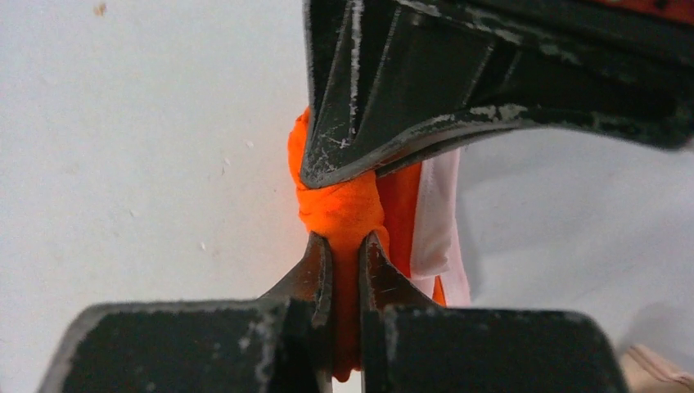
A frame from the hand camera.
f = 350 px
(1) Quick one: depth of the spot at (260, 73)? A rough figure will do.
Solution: 17 cm
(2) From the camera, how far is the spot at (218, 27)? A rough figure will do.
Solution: 16 cm
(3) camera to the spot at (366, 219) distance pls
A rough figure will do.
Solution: 13 cm
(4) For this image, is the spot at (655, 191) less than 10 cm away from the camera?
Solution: no
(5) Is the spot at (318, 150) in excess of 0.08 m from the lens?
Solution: yes
